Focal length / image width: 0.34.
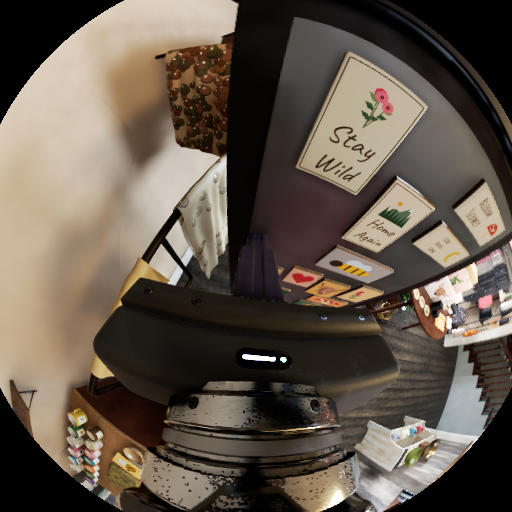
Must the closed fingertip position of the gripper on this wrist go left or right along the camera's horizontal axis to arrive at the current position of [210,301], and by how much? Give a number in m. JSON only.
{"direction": "left", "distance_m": 0.020}

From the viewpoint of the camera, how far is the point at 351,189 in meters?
0.10

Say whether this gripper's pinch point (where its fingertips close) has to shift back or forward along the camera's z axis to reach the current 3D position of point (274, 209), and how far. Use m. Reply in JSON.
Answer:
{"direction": "back", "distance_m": 0.050}

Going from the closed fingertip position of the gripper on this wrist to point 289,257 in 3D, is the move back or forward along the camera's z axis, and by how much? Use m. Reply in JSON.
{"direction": "forward", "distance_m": 0.028}

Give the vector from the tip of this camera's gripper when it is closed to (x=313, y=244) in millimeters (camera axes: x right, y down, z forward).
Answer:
(65, 3, -17)

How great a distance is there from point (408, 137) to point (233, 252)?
0.856 feet

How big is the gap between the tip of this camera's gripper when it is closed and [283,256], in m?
0.05

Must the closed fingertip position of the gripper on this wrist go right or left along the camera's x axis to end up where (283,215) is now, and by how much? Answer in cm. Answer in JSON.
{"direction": "right", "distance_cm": 2.6}

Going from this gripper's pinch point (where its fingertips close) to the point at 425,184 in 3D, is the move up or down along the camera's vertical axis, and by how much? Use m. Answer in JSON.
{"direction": "up", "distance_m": 0.034}

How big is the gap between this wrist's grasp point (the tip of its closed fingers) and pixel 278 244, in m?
0.03

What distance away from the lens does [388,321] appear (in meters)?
1.61

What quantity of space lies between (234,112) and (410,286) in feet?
1.07

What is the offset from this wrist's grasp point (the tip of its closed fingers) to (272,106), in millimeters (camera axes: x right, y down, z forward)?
(9, -70, -134)

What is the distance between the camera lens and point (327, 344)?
2.31 inches

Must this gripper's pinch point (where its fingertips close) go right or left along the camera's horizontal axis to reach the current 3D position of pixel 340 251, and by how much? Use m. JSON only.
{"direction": "right", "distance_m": 0.093}

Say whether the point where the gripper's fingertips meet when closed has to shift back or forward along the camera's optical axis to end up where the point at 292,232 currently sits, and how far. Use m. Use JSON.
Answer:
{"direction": "back", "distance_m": 0.026}

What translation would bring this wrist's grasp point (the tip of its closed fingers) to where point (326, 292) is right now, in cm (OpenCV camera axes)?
(13.5, 8.7, 10.2)

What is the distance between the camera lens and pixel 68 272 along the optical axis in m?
0.40

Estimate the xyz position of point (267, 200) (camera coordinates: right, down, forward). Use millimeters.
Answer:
(10, -49, 149)

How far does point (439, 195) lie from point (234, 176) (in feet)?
0.56
